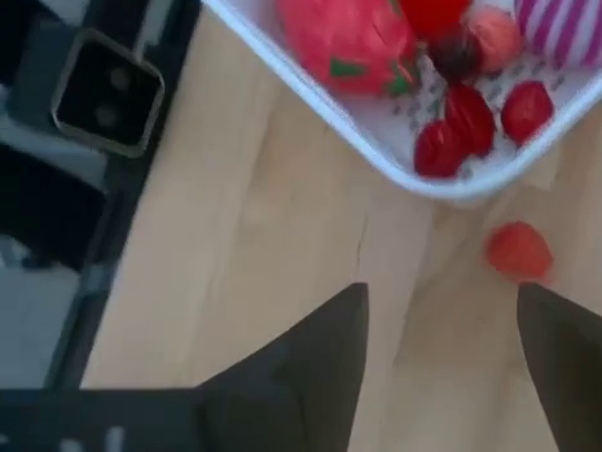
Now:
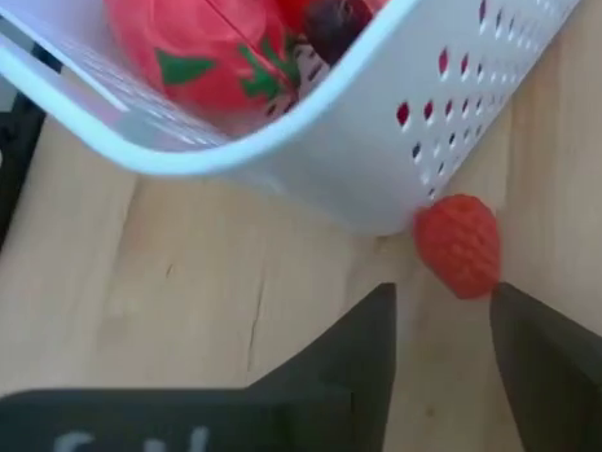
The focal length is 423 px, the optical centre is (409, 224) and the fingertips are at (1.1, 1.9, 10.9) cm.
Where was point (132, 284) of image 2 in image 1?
[263, 202]
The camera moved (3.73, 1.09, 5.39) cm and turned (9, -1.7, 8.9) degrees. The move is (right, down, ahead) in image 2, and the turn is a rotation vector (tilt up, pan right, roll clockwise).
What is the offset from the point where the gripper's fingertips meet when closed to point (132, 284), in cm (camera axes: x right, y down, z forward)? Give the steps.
Match in image 1: (263, 202)
Lens distortion: small
Without the rotation = (263, 202) rotated by (-9, 1.7, -8.9) degrees = (279, 290)
Shift in x = 279 - 132 = 147 px
Pixels from centre = 279 - 409 = -130 px
Depth = (focal length * move right - pixels from centre * move ahead) / shift = (423 * 3.73 - (-130) * 5.39) / 147 = (1577.79 - (-700.7)) / 147 = 2278.49 / 147 = 15.5 cm
Right of the camera = (x - centre x) * depth / focal length = (132 - 409) * 15.5 / 423 = -10.2 cm
Down from the camera = (y - centre y) * depth / focal length = (284 - 224) * 15.5 / 423 = 2.2 cm
Offset = (right, down, depth) - fingertips = (-10.2, 2.2, 15.5) - (1.1, 1.9, 10.9) = (-11.3, 0.3, 4.6) cm
Between the fingers? no
